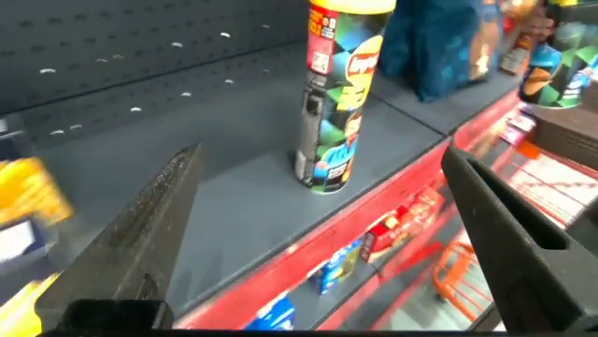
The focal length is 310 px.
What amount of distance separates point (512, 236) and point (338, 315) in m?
0.675

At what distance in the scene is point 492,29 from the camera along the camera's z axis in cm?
50.6

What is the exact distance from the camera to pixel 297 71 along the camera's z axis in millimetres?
552

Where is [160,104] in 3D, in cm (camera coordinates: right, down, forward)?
(-20.1, -9.8, 44.2)

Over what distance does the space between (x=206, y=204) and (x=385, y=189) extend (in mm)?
210

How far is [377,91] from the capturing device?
53.7cm

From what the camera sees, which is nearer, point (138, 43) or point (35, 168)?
point (35, 168)

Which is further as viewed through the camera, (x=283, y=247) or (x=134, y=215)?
(x=283, y=247)

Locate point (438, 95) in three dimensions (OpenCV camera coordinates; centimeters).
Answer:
(24.4, -13.4, 53.4)

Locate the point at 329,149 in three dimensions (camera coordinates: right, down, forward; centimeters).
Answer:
(3.1, -2.3, 31.1)

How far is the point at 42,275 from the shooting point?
0.580ft

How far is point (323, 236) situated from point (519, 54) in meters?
0.645

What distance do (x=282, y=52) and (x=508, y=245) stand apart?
1.658 feet

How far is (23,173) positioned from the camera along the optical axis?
252 millimetres

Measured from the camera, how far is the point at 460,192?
11.3 centimetres

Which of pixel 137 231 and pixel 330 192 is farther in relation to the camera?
pixel 330 192

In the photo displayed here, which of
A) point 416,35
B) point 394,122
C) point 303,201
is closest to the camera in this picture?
point 303,201

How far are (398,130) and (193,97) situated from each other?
31.2 cm

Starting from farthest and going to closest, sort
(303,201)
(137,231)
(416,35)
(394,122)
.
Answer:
(416,35)
(394,122)
(303,201)
(137,231)

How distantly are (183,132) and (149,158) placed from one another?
61 millimetres

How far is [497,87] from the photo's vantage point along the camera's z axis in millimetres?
608

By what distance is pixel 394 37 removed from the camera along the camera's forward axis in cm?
59.0

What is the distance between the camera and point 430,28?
20.88 inches
